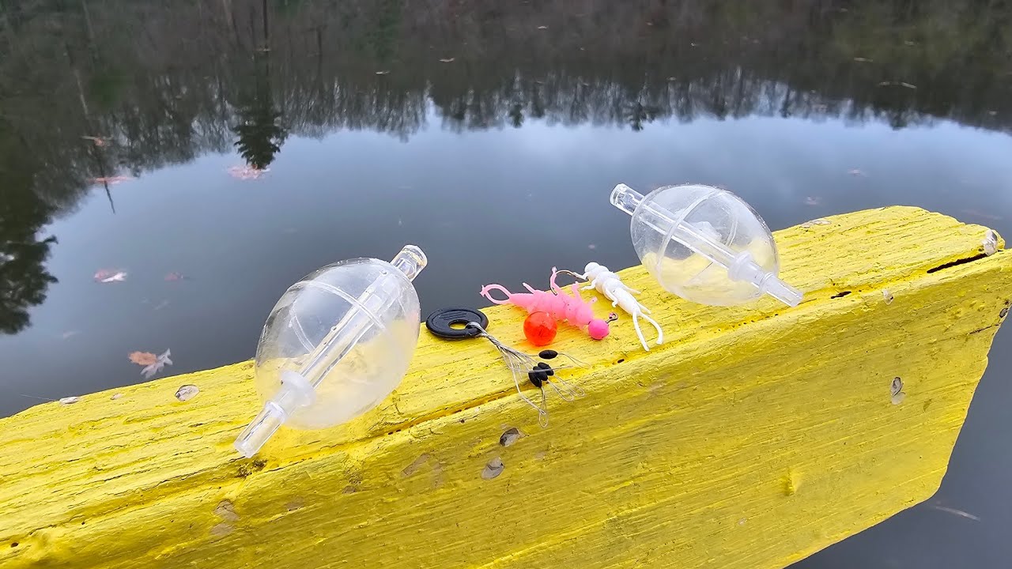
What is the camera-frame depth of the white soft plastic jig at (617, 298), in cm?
21.2
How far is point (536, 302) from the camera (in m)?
0.199
